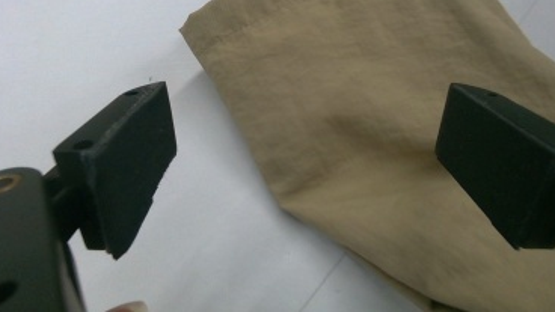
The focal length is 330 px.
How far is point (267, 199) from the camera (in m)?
0.176
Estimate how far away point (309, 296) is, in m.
0.157
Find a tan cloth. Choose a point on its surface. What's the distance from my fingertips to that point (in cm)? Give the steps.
Where the fingertips would meet: pixel (299, 117), depth ≈ 10.8 cm
Tan cloth: pixel (335, 44), depth ≈ 15.3 cm
Ahead = object depth - fingertip depth = 15.3 - 10.8 = 4.5 cm
Right of the fingertips ≈ 1.9 cm
Down from the fingertips ≈ -3.6 cm
Distance = √(ahead² + right² + down²) = √(4.5² + 1.9² + (-3.6)²) = 6.1 cm
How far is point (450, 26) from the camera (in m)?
0.147
